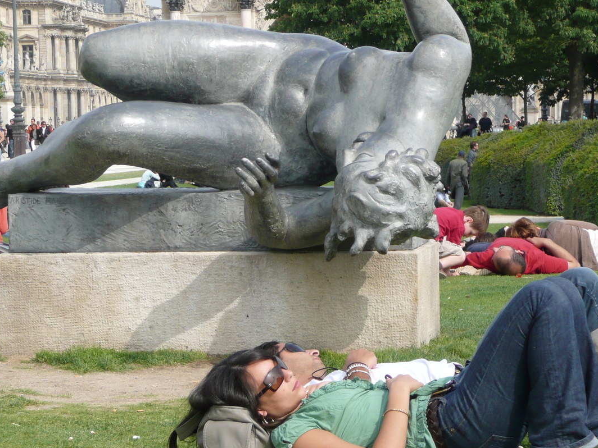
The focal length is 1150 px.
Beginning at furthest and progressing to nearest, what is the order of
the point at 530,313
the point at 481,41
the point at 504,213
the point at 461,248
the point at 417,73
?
the point at 481,41 → the point at 504,213 → the point at 461,248 → the point at 417,73 → the point at 530,313

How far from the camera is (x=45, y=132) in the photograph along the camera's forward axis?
204 feet

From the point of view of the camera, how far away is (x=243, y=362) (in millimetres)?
4067

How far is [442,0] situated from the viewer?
19.5 ft

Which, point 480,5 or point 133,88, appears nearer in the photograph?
point 133,88

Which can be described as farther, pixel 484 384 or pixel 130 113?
pixel 130 113

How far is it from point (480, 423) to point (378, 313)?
2204 mm

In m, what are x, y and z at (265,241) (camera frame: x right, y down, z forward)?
(-0.17, 0.09, 5.91)

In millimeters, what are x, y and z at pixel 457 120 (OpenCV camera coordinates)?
(7271, -4750, 53128)

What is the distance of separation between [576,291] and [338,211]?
148cm

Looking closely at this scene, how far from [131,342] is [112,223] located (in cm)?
67

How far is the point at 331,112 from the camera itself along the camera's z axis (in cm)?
589

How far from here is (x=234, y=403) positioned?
4.03 m

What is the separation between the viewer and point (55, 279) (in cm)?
636

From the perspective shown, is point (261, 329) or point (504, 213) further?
point (504, 213)

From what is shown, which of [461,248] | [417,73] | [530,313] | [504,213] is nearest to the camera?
[530,313]

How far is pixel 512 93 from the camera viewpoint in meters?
44.6

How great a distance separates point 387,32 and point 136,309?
90.3 ft

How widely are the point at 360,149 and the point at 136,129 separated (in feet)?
4.28

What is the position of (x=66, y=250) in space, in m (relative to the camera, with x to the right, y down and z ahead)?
(-1.30, 0.15, 6.42)

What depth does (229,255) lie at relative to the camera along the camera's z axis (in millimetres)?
6226

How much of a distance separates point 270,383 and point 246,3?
67.7 meters

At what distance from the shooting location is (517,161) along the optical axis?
21.9 m
